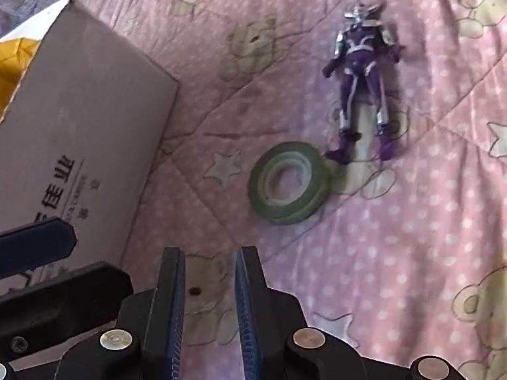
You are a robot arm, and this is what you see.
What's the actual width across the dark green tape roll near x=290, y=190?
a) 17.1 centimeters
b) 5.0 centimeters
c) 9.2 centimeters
b)
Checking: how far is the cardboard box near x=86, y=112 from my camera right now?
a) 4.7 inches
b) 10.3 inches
b)
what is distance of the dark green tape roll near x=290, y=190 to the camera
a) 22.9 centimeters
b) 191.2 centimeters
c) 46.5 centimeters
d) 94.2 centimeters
a)
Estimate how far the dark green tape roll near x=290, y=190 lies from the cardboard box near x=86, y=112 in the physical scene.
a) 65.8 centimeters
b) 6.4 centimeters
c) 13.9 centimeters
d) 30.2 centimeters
c)
